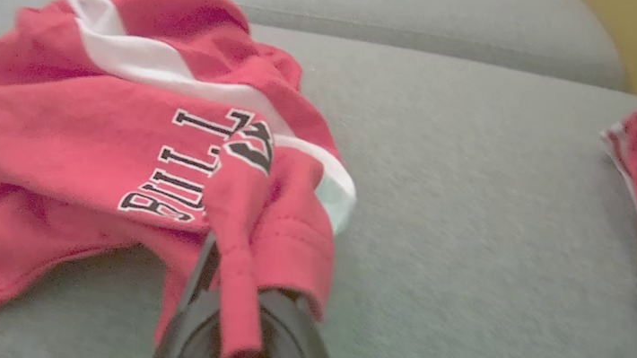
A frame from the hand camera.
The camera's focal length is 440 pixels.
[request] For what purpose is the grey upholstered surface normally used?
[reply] It appears to be a seat such as a sofa, which is normally used for sitting.
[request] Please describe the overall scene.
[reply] A dark gripper at the bottom of the view is at a crumpled red garment with white stripes and black lettering outlined in white. The garment lies on a grey, fabric-covered surface. Another piece of red and white fabric is partly visible at the right edge.
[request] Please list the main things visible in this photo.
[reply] Red and white fabric, grey upholstered surface, dark gripper.
[request] Please tell me the depth of the garment at (x=84, y=145) as seen from the camera. Reply in plain English.
[reply] Relative to the camera, the garment at (x=84, y=145) sits at a depth of 0.145 metres.
[request] Can you estimate how far the surface at (x=496, y=266) is from the garment at (x=84, y=145)? Reply in plain English.
[reply] distance from the garment at (x=84, y=145) to the surface at (x=496, y=266) is roughly 0.188 metres
